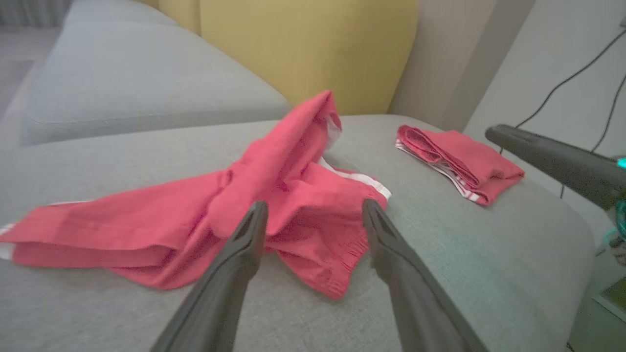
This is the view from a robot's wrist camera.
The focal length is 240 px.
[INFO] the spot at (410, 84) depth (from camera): 741 mm
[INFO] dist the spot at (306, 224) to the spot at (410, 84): 724 mm
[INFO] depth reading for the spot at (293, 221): 186 mm
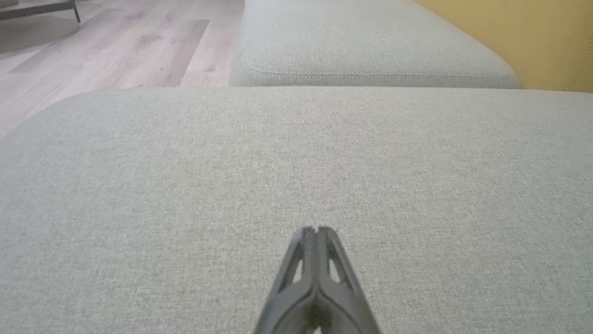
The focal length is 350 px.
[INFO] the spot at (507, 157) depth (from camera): 311 mm
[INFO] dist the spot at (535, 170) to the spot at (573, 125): 131 mm
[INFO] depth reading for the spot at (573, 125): 372 mm
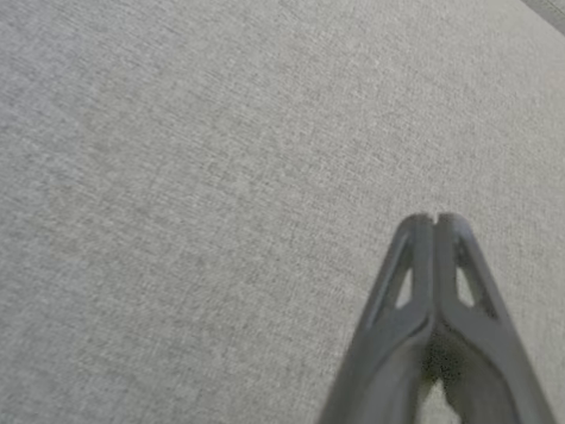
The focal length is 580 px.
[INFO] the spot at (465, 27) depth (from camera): 322 mm
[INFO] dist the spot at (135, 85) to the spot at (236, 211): 52 mm
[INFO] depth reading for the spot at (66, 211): 174 mm
